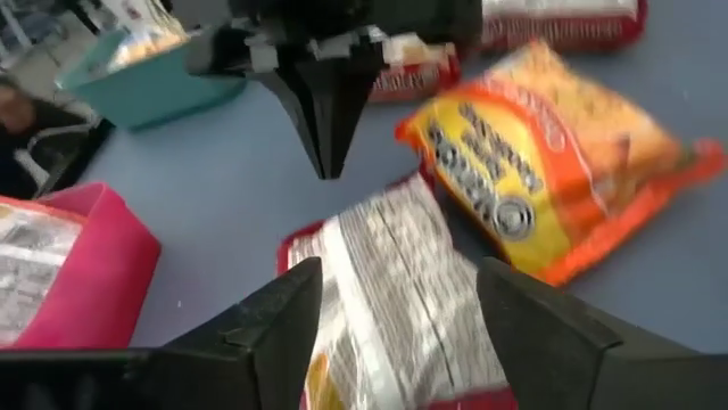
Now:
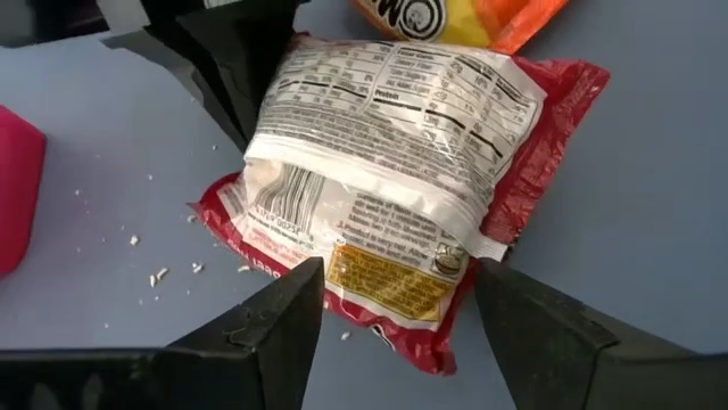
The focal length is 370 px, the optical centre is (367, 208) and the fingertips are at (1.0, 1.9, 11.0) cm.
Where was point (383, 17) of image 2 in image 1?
[478, 212]
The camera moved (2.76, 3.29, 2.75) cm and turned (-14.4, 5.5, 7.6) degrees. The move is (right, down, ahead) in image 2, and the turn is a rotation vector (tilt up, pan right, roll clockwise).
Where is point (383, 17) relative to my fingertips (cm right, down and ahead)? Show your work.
In image 1: (478, 212)
Lens distortion: small
Without the rotation = (478, 212) rotated by (14.4, -5.5, -7.6) degrees = (437, 106)
Parallax in y = 106 - 17 = 89 px
Pixels from centre = 106 - 208 = -102 px
Depth = (focal length × move down - pixels from centre × move ahead) / parallax = (370 × 3.29 - (-102) × 2.75) / 89 = (1217.3 - (-280.5)) / 89 = 1497.8 / 89 = 16.8 cm
Right of the camera = (x - centre x) × depth / focal length = (383 - 367) × 16.8 / 370 = 0.7 cm
Down from the camera = (y - centre y) × depth / focal length = (17 - 208) × 16.8 / 370 = -8.7 cm
Offset = (right, down, depth) - fingertips = (0.7, -8.7, 16.8) - (1.0, 1.9, 11.0) = (-0.3, -10.6, 5.8) cm
Between the fingers? no
